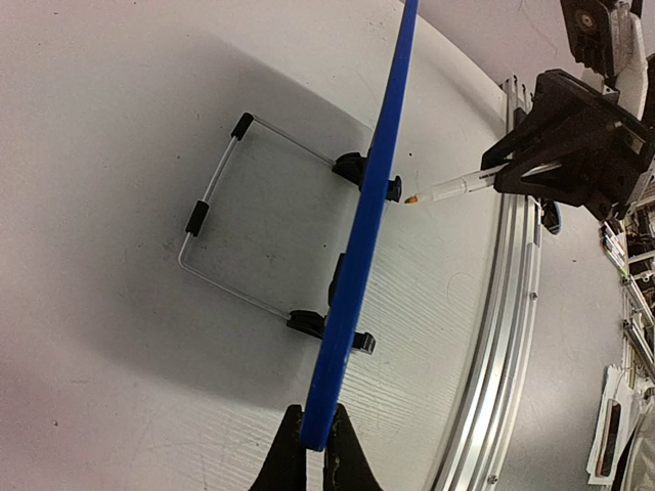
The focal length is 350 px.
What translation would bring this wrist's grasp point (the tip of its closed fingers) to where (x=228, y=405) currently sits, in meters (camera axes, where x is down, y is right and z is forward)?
(0.069, -0.066, 0.135)

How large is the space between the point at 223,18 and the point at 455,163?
0.342m

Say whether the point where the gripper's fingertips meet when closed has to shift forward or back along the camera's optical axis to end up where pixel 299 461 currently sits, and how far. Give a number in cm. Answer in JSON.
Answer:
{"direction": "back", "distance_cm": 2.7}

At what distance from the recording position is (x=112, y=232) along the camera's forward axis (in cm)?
22.9

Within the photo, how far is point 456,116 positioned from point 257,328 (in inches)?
16.29

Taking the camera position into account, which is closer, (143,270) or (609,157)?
(609,157)

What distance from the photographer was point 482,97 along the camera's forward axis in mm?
533

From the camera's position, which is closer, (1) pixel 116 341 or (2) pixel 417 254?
(1) pixel 116 341

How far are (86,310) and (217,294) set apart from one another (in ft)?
0.328

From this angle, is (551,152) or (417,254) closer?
(551,152)

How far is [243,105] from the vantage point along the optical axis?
31.3 centimetres

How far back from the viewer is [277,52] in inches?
13.98

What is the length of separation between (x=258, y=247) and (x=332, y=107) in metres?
0.182

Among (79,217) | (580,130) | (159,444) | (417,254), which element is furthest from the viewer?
(417,254)

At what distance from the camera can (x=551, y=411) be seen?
380mm

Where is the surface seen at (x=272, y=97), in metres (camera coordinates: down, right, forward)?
(-0.143, -0.047, 0.331)

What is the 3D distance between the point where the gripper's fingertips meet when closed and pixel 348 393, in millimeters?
194

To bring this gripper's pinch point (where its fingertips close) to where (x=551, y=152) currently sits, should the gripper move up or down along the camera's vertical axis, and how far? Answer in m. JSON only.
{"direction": "up", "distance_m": 0.100}

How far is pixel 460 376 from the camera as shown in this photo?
0.326 m

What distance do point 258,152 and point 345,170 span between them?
8.5cm

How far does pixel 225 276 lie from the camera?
0.848 ft

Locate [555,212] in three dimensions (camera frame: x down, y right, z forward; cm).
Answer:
(-4.7, 41.1, 51.0)

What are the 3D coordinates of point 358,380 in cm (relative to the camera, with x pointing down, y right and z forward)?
(11.9, 3.4, 27.8)

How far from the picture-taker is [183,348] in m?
0.228

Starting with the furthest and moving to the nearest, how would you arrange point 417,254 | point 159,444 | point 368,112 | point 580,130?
point 368,112 → point 417,254 → point 159,444 → point 580,130

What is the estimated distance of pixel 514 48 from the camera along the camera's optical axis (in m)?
0.536

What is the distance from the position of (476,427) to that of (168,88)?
0.458 metres
